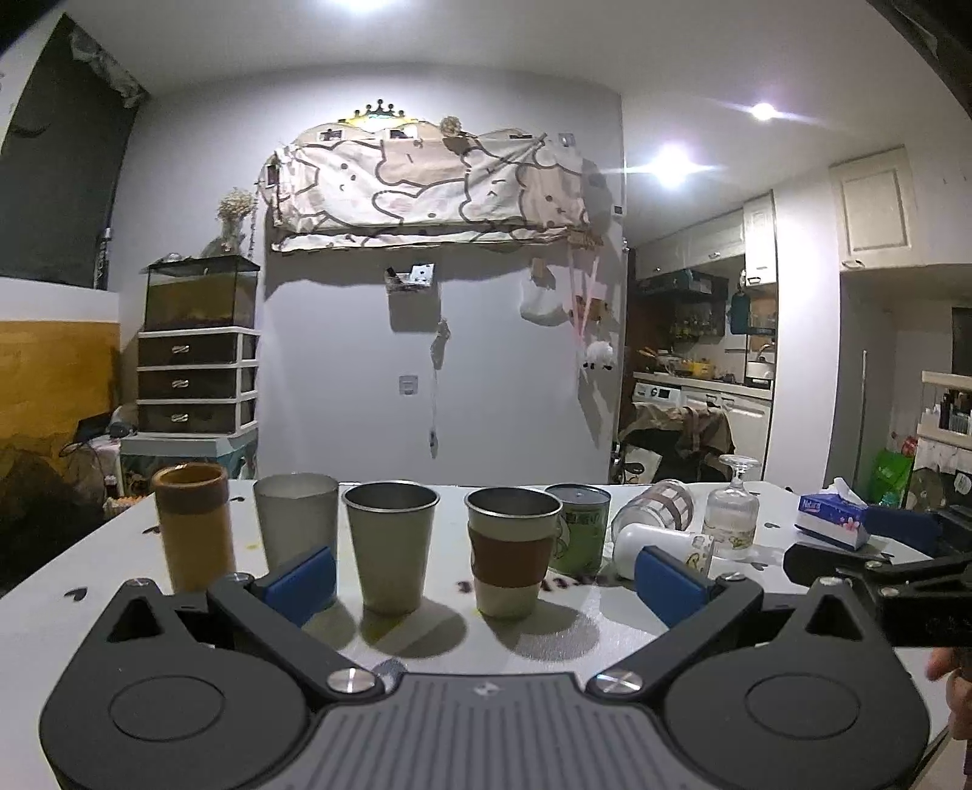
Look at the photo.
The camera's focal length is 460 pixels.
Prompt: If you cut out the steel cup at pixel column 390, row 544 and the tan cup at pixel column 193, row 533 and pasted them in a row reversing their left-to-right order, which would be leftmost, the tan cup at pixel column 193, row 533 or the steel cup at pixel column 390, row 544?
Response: the steel cup

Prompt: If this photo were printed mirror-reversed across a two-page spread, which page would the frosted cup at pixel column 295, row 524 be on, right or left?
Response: right

